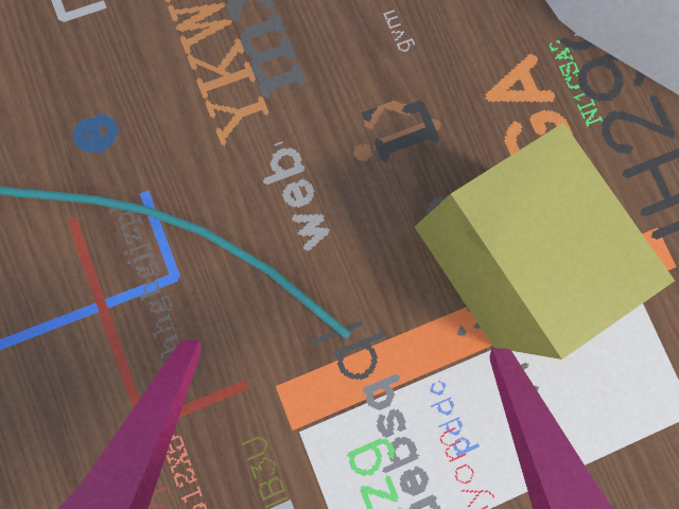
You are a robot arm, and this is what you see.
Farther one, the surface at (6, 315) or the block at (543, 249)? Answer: surface at (6, 315)
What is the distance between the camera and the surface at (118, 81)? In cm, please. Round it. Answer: 21
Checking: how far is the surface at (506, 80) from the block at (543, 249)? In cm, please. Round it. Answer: 10
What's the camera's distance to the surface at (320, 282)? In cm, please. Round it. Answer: 20
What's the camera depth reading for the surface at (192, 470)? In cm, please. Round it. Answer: 19
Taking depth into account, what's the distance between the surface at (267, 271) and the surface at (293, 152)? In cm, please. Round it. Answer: 5
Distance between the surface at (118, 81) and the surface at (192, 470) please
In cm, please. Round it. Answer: 16
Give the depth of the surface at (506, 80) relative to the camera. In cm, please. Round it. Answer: 22
